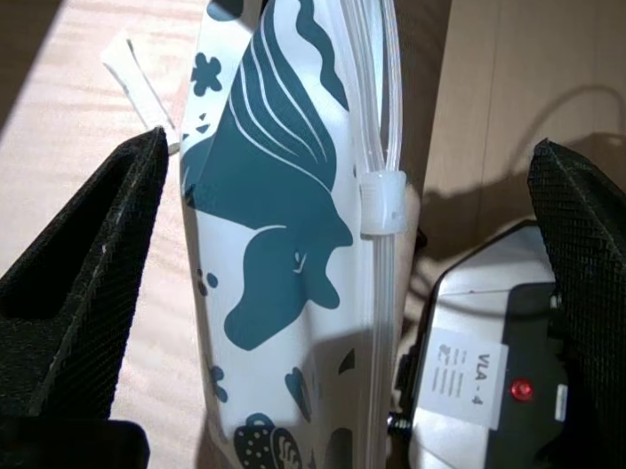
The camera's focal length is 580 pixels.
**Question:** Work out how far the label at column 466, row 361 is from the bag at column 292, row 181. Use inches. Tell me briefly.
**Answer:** Approximately 26.8 inches.

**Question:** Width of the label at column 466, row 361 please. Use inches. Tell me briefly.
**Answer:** It's about 4.1 inches across.

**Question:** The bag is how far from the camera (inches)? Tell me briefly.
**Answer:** It's roughly 5.2 inches from the lens.

